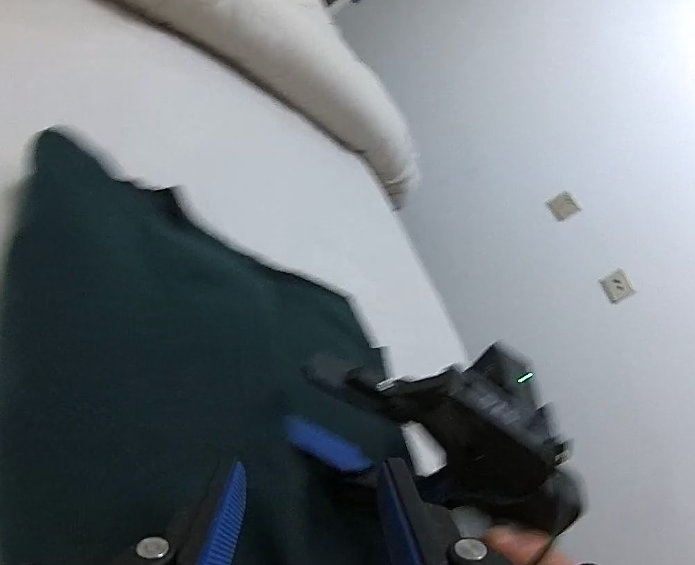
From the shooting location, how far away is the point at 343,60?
2.331ft

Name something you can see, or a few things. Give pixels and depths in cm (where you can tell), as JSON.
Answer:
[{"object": "beige duvet", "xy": [240, 20], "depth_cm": 54.1}, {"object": "dark green knitted garment", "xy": [145, 356]}]

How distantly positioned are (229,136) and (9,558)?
1.518ft

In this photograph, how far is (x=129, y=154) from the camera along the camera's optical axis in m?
0.310

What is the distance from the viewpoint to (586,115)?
1.287m

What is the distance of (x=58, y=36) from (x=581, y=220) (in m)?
1.407

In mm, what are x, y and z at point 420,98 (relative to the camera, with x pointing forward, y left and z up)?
(1746, -332, 834)

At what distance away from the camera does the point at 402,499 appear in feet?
0.321

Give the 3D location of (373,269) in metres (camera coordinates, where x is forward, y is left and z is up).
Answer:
(0.554, -0.034, 0.017)

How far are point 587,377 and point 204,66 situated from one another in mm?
1246

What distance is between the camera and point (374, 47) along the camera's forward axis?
2006 mm

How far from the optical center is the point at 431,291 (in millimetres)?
690

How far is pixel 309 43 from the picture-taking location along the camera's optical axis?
2.085 feet

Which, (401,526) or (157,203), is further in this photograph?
(157,203)

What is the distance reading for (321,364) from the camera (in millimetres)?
215

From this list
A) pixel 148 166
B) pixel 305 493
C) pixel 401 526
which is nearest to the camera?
pixel 401 526

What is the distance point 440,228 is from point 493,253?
234 mm

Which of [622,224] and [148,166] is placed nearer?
[148,166]
